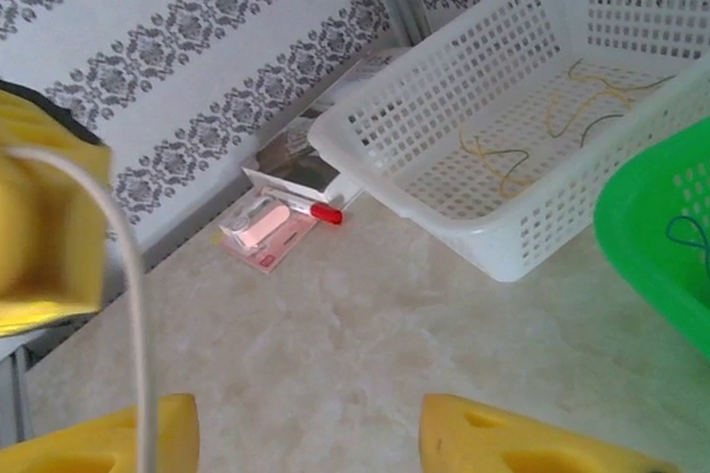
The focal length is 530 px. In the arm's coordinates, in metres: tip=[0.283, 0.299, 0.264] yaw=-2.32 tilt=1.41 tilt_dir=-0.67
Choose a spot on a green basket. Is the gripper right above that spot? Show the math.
Green basket: at (681, 177)
Going straight down, the gripper lands: below the image
Offset right in the image: about 0.163 m
Offset up in the image: about 0.204 m
Image right, in the arm's axes = (cos(yaw), sin(yaw)) = (cos(-2.32), sin(-2.32)) = (-0.681, -0.732)
Image up, in the arm's axes = (-sin(yaw), cos(yaw)) = (0.732, -0.681)
Move = offset right * image right + offset up * image up = 0.163 * (-0.681, -0.732) + 0.204 * (0.732, -0.681) = (0.038, -0.258) m
Goal = tip + move = (0.283, 0.299) + (0.038, -0.258) = (0.321, 0.041) m
Distance to move = sqrt(0.038^2 + (-0.258)^2) = 0.261 m
Lined up (within 0.02 m)? 0.261 >= 0.02, so no
